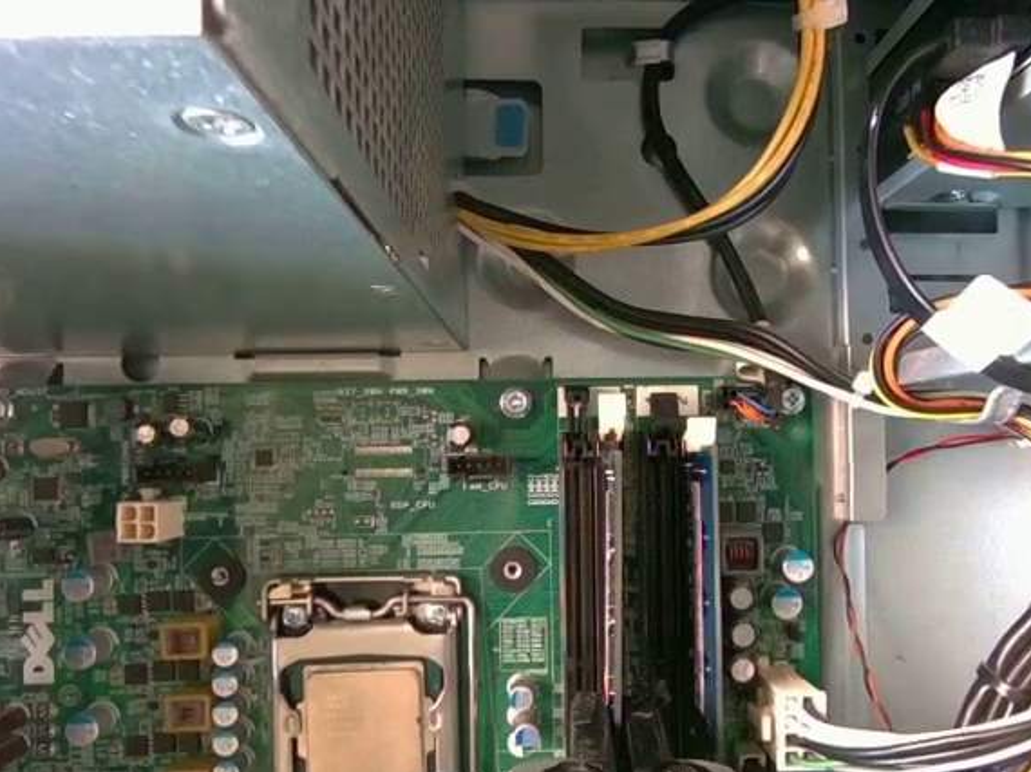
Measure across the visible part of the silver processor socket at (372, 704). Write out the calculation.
Actual size ≈ 5.0 cm
Edge pixels: (274, 709), (475, 699)
Apparent size = sqrt((475 - 274)^2 + (709 - 699)^2) = 201 px
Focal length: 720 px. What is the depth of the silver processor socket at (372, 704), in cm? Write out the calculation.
Depth = focal length * actual size / apparent size = 720 * 5.0 / 201 = 17.9 cm
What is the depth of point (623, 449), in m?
0.178
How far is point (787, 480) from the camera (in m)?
0.191
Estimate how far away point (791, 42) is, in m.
0.202
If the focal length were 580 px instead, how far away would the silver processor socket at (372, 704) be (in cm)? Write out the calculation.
Depth = focal length * actual size / apparent size = 580 * 5.0 / 201 = 14.4 cm
